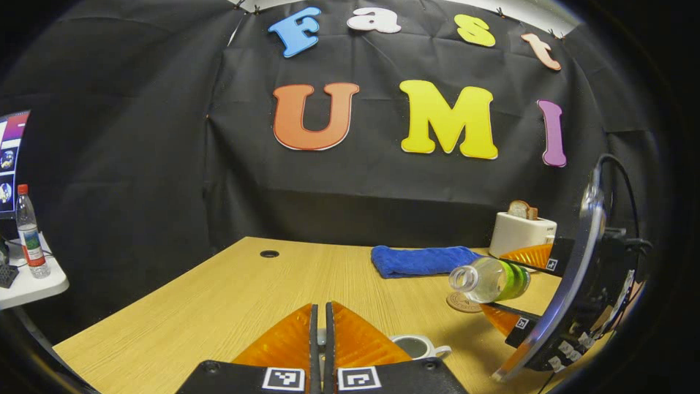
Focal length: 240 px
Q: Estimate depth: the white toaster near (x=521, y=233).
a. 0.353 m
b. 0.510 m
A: b.
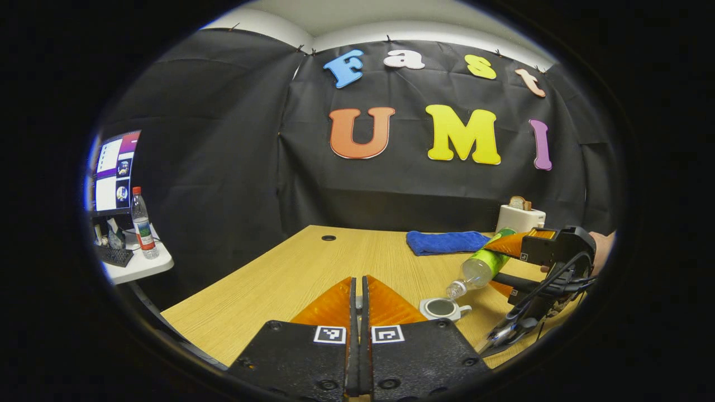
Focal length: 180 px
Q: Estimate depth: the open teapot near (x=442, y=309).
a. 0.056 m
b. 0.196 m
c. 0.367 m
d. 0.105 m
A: b.
